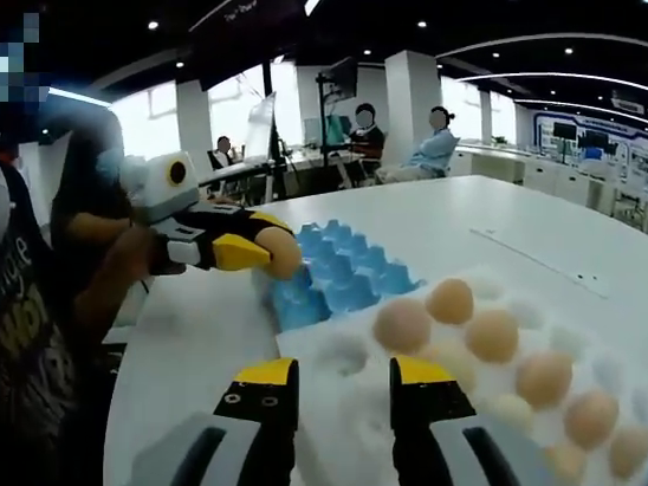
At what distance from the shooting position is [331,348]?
0.170m

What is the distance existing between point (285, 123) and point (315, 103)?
0.721 m

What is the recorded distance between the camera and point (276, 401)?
0.223ft

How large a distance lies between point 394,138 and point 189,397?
4858mm

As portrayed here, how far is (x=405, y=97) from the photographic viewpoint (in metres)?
3.674

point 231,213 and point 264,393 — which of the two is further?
point 231,213

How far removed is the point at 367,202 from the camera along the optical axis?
2.093ft

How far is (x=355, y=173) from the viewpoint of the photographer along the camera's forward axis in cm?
240.5

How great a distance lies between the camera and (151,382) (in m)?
0.168

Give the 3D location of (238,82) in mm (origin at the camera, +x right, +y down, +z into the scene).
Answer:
(-1666, -2980, 3744)

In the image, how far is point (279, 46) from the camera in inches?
24.91

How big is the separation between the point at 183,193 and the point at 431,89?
15.910 feet

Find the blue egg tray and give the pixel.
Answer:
(337,277)

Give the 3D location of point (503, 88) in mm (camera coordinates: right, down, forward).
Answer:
(4972, -4462, 4644)

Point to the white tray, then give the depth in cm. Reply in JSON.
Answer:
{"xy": [351, 418], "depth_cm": 11.6}

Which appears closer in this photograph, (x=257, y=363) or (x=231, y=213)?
(x=257, y=363)

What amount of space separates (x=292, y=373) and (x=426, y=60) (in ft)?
16.659

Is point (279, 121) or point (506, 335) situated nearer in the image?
point (506, 335)

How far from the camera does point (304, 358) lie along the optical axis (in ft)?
0.538
